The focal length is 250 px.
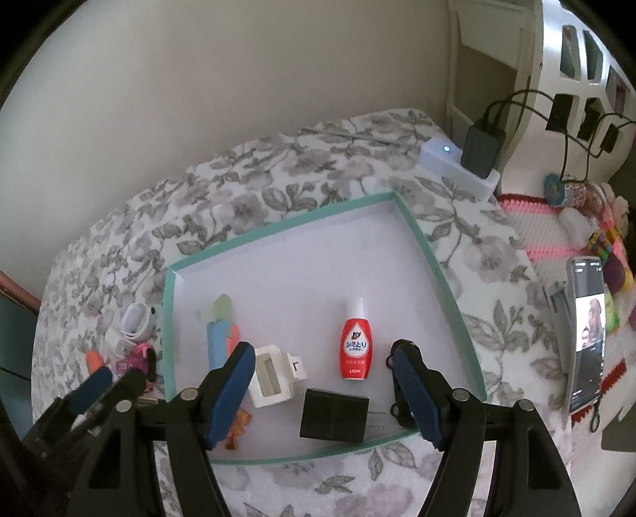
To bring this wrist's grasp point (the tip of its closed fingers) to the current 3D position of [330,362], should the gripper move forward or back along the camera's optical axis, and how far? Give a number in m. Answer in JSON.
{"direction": "forward", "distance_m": 0.085}

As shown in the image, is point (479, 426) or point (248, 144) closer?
point (479, 426)

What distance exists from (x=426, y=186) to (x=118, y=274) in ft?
1.700

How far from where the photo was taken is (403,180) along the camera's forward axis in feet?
0.969

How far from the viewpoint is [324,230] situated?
0.908 feet

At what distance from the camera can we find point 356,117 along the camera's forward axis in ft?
1.282

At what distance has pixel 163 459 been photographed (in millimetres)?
189

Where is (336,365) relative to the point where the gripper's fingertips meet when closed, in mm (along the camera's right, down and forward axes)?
(12, 41, 83)

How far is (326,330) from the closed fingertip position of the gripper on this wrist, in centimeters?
10.0

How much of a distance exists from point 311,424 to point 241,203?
0.935ft

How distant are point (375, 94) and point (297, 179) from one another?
278mm

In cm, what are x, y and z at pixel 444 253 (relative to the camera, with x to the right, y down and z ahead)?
(13.3, -2.9, 24.2)

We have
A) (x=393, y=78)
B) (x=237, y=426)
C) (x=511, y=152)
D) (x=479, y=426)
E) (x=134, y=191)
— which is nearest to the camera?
(x=479, y=426)

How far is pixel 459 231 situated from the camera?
0.250 metres

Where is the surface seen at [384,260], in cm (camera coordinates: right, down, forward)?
(6.4, -2.0, 24.9)

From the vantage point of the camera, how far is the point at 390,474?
160 mm

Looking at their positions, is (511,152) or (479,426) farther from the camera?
(511,152)

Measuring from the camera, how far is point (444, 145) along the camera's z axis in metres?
0.279

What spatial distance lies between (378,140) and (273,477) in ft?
1.531

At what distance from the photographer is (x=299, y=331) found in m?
0.232

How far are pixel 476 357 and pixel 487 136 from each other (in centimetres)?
23.4

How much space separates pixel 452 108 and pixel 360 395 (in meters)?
0.560

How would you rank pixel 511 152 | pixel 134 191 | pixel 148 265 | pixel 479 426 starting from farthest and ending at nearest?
pixel 134 191 → pixel 148 265 → pixel 511 152 → pixel 479 426

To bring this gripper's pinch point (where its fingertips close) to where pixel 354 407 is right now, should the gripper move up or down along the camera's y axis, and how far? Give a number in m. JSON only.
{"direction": "down", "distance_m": 0.062}

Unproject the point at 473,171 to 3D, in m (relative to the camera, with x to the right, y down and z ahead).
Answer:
(0.193, -0.139, 0.246)

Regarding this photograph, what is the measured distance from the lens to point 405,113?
0.374 m

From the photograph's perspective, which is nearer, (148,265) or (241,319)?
(241,319)
